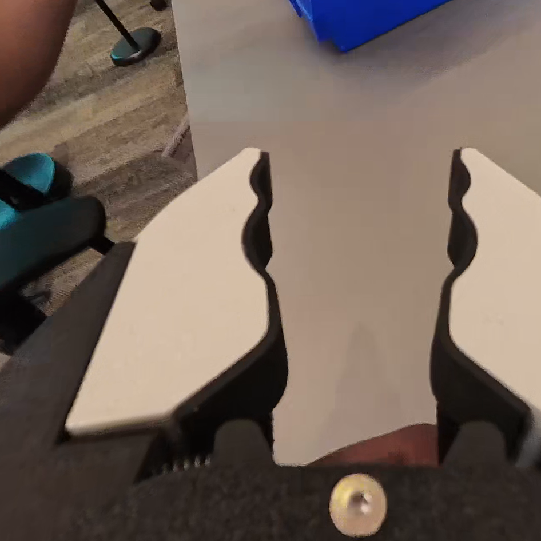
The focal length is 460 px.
Operator: Estimate depth: the point at (349, 353).
Robot: 297 millimeters.
Operator: how far is the point at (90, 74) from the point at (237, 390) in real life
Robot: 2452 millimeters.
Operator: The point at (145, 58) is how far from the camera?
Robot: 2080 millimeters.
Operator: hey which is further back, the point at (90, 74) or the point at (36, 353)
Robot: The point at (90, 74).
